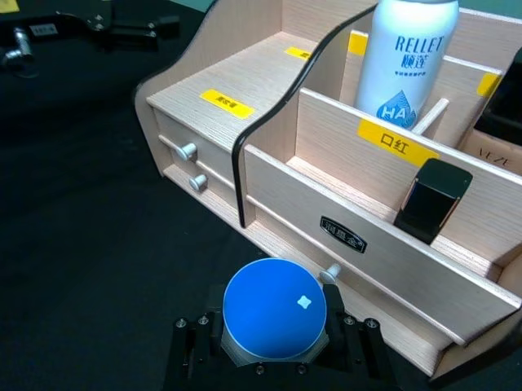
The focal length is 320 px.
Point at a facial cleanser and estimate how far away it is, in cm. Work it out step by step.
Location: (408, 57)
Edge pixels: (368, 40), (439, 67)
Size in pixels = √((439 − 368)² + (67 − 40)²) = 76 px
True size ≈ 4.3 cm
Distance = focal length × true size / size in pixels = 320 × 4.3 / 76 = 18.1 cm
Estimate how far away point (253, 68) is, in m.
0.29
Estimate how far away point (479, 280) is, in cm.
13.8
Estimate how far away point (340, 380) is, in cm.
10.1
